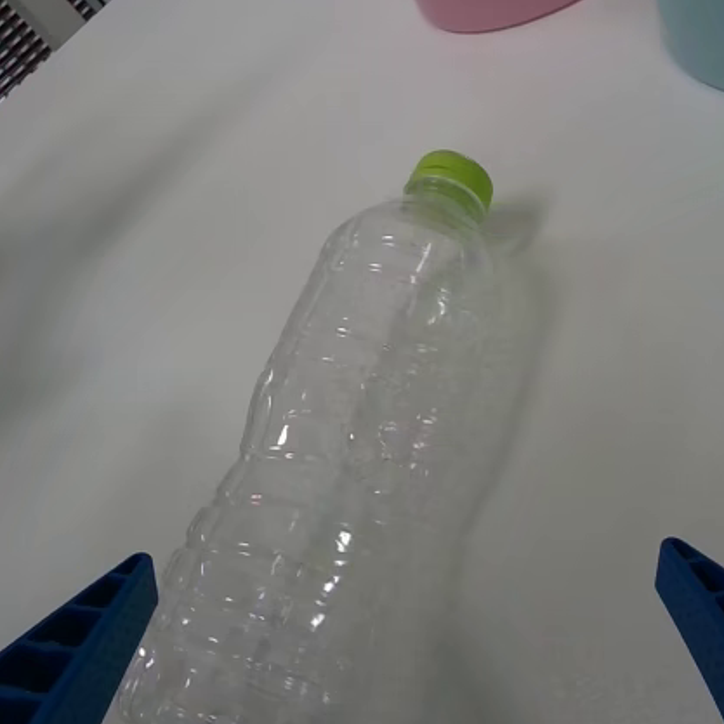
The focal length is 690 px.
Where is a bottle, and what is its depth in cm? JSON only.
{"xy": [318, 594], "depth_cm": 18.5}
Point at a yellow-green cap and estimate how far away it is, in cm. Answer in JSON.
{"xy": [457, 169], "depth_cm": 24.2}
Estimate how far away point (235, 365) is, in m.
0.31
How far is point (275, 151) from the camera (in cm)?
39.4
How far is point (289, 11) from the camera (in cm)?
49.2
